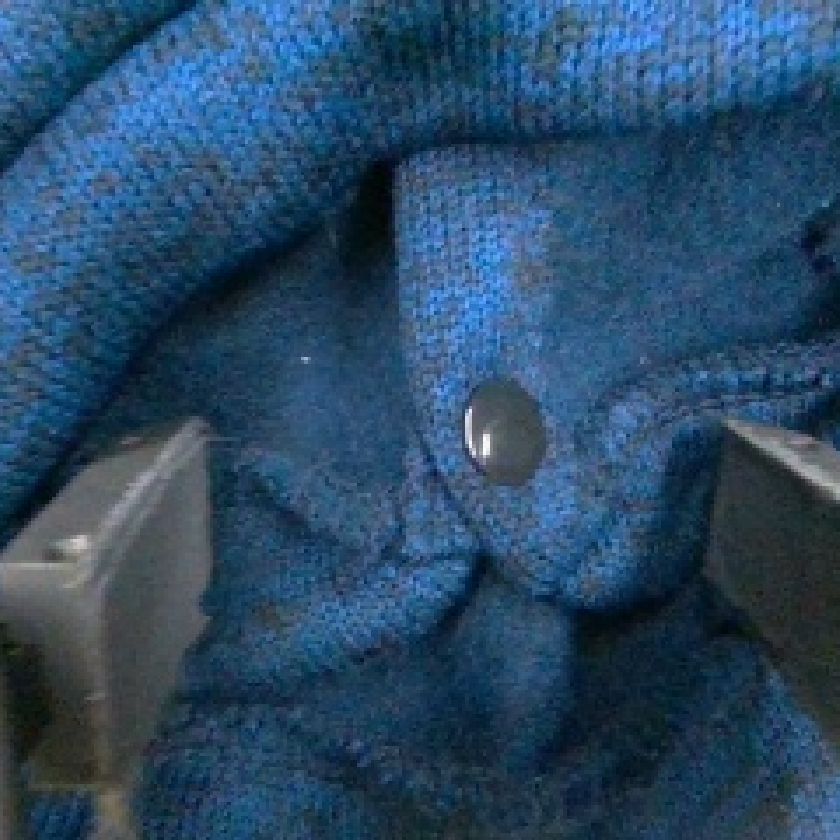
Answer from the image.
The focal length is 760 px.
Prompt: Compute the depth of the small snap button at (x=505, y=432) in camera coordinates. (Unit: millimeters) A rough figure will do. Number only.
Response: 96

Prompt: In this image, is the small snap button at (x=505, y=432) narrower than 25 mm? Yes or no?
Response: yes

